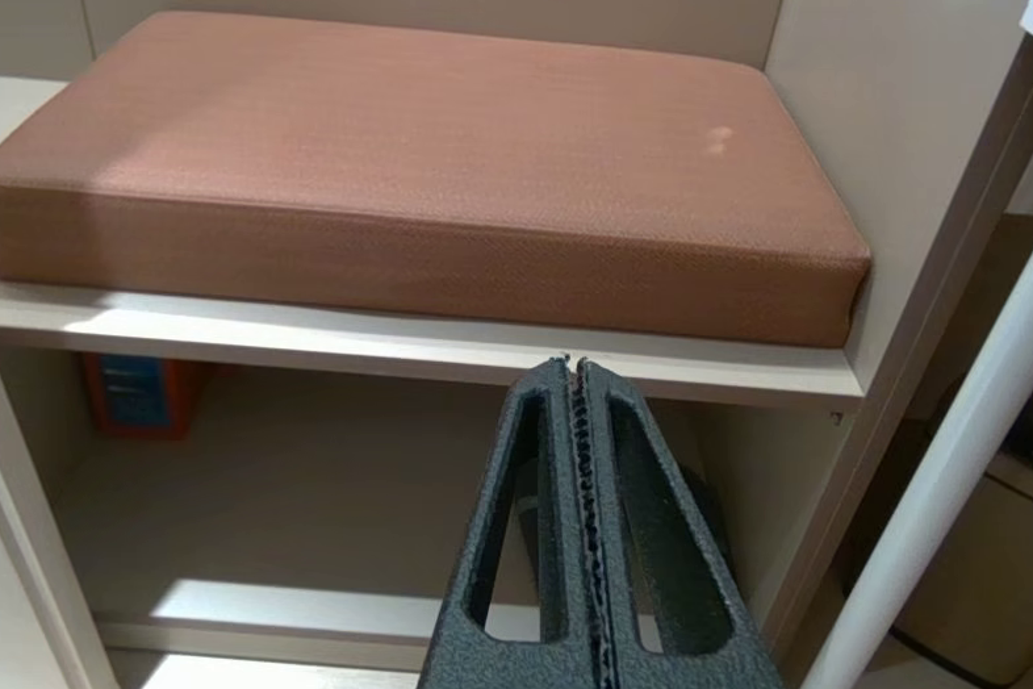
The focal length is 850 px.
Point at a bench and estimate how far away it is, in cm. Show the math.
Pixel: (433, 180)
Endpoints: (8, 138), (844, 207)
Apparent size = sqrt((844 - 8)^2 + (207 - 138)^2) = 839 px
True size: about 67.6 cm
Distance = focal length * true size / apparent size = 850 * 67.6 / 839 = 68.5 cm
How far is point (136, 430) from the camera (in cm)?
105.5
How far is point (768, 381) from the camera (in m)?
0.653
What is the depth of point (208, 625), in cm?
89.1
